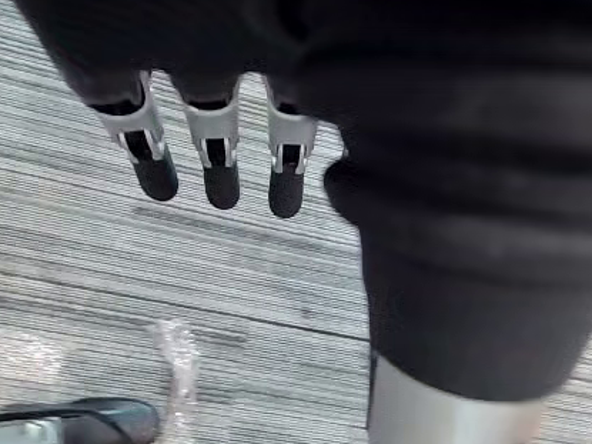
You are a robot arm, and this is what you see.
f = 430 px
Is the spot at pixel (186, 199) farther from the camera than the spot at pixel (161, 184)? True or false?
Answer: True.
Please report the distance between the lens and the spot at pixel (10, 267). A rough figure will do. Don't use digits.
Answer: Fifty-two centimetres.
Tell me which of the spot at pixel (124, 126) and the spot at pixel (294, 267) sits nearer to the lens.
Answer: The spot at pixel (124, 126).
Can you tell me which is farther away, the spot at pixel (401, 271) or the spot at pixel (267, 280)?
Answer: The spot at pixel (267, 280).
What's the straight distance from the spot at pixel (267, 280) over to the spot at pixel (186, 199)? A rough figure will do. Don't use digits.
Answer: Sixteen centimetres.
Give the 3D distance separating the spot at pixel (401, 271) and the spot at pixel (161, 184). A rough figure will do. Don't use digits.
Answer: Fourteen centimetres.
How far are the spot at pixel (10, 267) and the spot at pixel (294, 267) from each other? A rough figure will do. Don't use digits.
Answer: Thirty-six centimetres.
